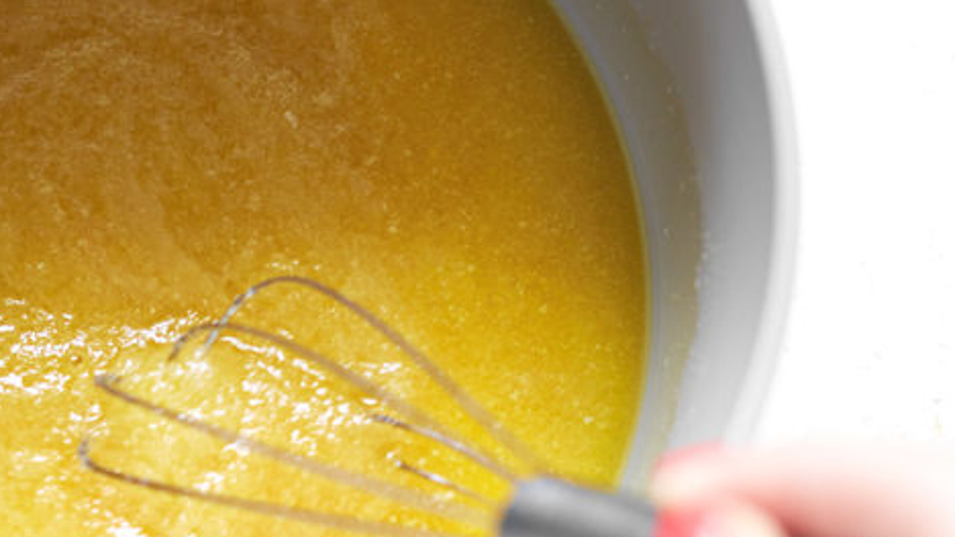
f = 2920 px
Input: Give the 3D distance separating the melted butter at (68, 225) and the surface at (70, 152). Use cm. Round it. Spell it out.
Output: One centimetre.
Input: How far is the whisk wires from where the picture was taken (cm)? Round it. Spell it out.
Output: Forty-three centimetres.
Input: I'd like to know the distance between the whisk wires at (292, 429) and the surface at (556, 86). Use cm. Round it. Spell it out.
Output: Seven centimetres.
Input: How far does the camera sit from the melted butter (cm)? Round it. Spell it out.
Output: Forty-three centimetres.
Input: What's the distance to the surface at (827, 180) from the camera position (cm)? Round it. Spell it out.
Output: Forty-five centimetres.
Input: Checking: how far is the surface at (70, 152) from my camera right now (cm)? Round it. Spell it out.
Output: Forty-four centimetres.
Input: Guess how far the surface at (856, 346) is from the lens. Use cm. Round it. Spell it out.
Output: Forty-five centimetres.
